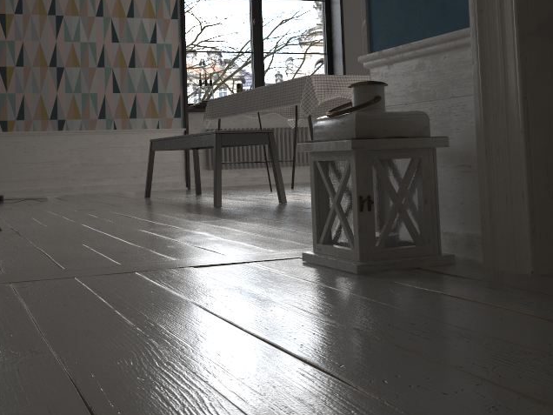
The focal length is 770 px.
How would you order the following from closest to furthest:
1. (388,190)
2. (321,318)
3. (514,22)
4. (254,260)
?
(321,318) < (514,22) < (388,190) < (254,260)

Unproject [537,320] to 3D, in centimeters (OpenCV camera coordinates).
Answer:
(44, 19, 135)

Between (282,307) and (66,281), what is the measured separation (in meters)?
0.66

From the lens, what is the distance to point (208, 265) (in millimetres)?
2109

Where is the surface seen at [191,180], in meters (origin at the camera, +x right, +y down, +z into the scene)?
(-0.87, -0.27, 7.85)

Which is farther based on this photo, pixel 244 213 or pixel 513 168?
pixel 244 213

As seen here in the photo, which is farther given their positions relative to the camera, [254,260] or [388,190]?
[254,260]

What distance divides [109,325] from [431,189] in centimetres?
95

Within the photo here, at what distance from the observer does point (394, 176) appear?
1975mm

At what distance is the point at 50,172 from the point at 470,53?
5.65m

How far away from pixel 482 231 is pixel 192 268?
0.74 metres

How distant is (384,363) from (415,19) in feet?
4.38

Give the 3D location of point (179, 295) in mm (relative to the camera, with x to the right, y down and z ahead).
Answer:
(-207, 185, 1665)

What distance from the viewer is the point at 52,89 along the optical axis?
6.96 metres

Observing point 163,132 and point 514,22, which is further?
point 163,132

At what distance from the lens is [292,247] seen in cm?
249

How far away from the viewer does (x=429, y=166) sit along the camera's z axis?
1.99 metres

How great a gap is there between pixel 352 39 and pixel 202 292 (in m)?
6.92

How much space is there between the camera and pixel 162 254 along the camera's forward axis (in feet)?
7.85

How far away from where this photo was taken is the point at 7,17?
676cm

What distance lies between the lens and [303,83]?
4.78 meters

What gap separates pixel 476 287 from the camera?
1.66m

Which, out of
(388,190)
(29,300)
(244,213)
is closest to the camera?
(29,300)
